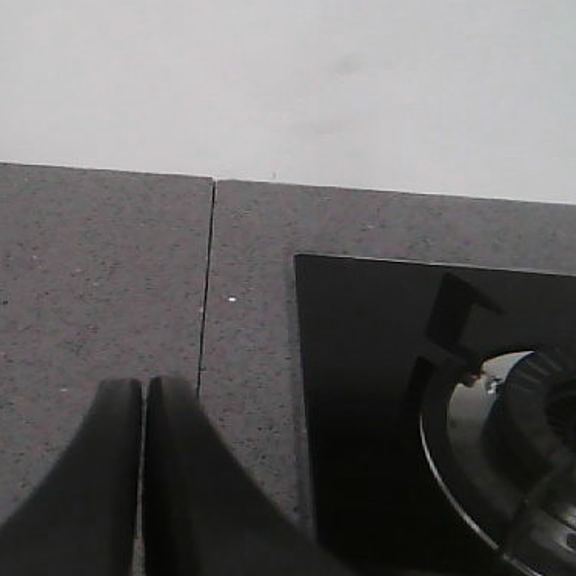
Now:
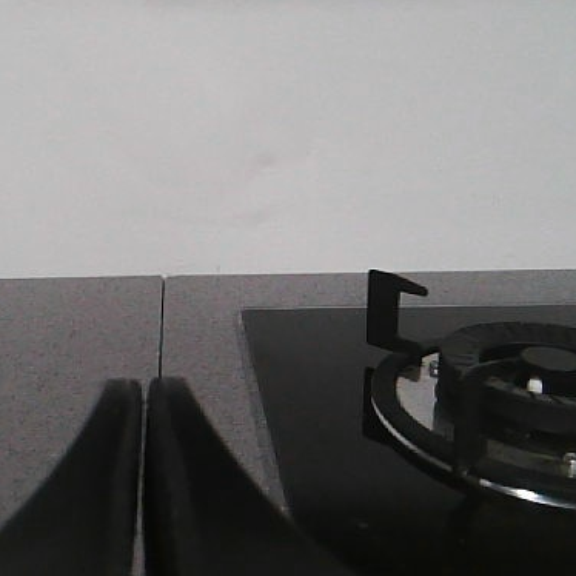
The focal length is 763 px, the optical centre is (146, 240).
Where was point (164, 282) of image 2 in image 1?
[214, 190]
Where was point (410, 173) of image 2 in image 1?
[510, 96]
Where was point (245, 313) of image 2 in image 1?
[298, 259]
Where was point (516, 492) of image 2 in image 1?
out of view
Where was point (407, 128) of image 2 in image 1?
[519, 46]
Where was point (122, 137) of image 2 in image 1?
[183, 30]
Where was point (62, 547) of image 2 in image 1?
on the gripper
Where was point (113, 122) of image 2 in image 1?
[174, 11]
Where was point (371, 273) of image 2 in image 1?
[445, 275]
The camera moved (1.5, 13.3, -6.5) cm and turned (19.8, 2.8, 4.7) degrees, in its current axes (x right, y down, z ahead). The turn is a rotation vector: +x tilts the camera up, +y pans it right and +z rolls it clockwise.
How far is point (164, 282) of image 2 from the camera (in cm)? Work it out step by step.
Same point in image 1: (214, 190)
Lens distortion: small
With the camera's turn undone = (214, 190) rotated by (-19.8, -2.8, -4.7) degrees = (185, 455)
Disparity in y = 455 − 282 = 173 px
Pixels from centre = 455 − 240 = 215 px
Depth = (focal length × move down − pixels from centre × move ahead) ÷ disparity = (763 × 13.3 − 215 × (-6.5)) ÷ 173 = (10147.9 − (-1397.5)) ÷ 173 = 11545.4 ÷ 173 = 66.7 cm
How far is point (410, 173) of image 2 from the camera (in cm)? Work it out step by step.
Same point in image 1: (510, 96)
Lens distortion: small
With the camera's turn undone = (510, 96) rotated by (-19.8, -2.8, -4.7) degrees = (460, 335)
Disparity in y = 335 − 173 = 162 px
Pixels from centre = 335 − 240 = 95 px
Depth = (focal length × move down − pixels from centre × move ahead) ÷ disparity = (763 × 13.3 − 95 × (-6.5)) ÷ 162 = (10147.9 − (-617.5)) ÷ 162 = 10765.4 ÷ 162 = 66.5 cm
